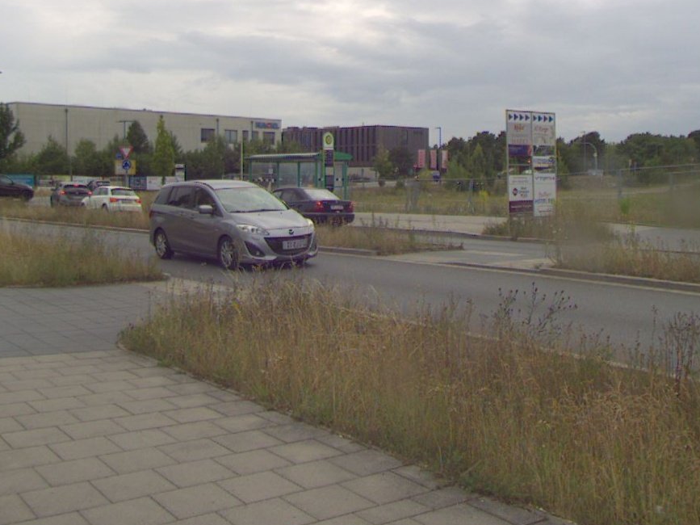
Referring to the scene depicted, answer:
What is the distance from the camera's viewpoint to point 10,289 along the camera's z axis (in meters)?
10.9

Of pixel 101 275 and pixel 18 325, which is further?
pixel 101 275

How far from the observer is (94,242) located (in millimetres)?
13783

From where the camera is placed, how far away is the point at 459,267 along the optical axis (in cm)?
1343

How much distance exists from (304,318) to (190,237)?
8.11 meters

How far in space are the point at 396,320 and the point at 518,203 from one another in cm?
1544

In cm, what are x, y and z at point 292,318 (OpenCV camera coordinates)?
(-55, 49, 747)

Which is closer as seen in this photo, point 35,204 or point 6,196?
point 35,204

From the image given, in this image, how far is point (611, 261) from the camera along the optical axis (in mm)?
12837

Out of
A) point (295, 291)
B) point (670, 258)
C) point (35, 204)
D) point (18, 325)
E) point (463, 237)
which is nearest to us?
point (18, 325)

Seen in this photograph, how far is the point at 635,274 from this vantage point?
1185cm

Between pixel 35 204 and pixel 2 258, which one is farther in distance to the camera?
pixel 35 204

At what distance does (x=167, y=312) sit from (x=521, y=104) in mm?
16688

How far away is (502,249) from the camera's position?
15.8 metres

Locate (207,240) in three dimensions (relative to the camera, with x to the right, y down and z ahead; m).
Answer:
(-2.75, -0.42, 15.07)

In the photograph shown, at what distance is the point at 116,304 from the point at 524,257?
7.37m

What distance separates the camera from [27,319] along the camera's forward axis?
874 cm

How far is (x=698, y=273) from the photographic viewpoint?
11.7 meters

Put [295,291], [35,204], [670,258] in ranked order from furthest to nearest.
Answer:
[35,204], [670,258], [295,291]

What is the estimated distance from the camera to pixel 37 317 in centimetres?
901

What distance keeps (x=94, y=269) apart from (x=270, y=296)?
179 inches

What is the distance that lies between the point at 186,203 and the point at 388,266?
428 cm

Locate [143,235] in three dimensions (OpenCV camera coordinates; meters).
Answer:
(-4.55, -0.58, 17.23)
